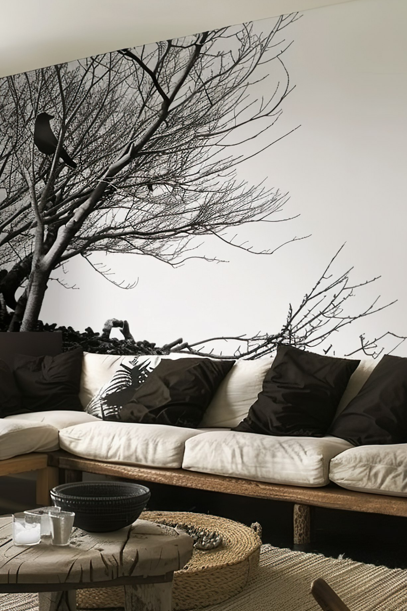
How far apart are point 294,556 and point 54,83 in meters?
4.20

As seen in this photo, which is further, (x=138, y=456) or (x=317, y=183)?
(x=317, y=183)

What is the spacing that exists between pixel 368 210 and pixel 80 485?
2979 mm

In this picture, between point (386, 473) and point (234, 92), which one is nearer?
point (386, 473)

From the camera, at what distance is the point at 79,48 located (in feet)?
18.4

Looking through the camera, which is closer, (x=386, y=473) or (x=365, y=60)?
(x=386, y=473)

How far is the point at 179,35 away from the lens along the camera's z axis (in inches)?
212

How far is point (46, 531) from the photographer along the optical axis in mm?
2136

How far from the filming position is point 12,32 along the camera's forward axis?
5282 mm

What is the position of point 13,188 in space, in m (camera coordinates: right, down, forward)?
(-1.51, -0.93, 6.21)

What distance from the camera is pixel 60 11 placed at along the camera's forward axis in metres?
4.93

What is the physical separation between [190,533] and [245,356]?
7.25 feet

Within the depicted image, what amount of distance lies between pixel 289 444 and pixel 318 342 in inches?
49.8

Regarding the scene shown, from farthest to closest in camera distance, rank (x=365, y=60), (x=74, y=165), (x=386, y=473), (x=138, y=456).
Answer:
(x=74, y=165), (x=365, y=60), (x=138, y=456), (x=386, y=473)

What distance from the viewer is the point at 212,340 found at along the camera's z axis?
5222 millimetres

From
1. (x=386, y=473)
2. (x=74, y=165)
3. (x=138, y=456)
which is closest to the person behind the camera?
(x=386, y=473)

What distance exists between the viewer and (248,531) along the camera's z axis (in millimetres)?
3066

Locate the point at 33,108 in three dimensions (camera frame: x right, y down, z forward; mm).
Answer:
(-1330, -1534, 6120)

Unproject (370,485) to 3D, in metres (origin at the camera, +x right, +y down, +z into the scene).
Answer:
(0.74, 0.79, 3.39)

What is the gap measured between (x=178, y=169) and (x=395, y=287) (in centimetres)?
180

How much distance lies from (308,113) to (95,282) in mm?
1979

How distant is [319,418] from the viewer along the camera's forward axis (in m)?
4.04

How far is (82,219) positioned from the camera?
5.88m
